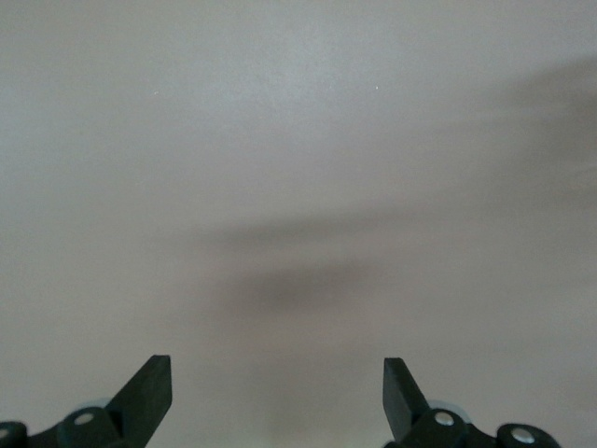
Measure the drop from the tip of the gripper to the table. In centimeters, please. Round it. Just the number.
33
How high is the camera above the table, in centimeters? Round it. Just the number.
47
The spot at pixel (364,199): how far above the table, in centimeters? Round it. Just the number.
0
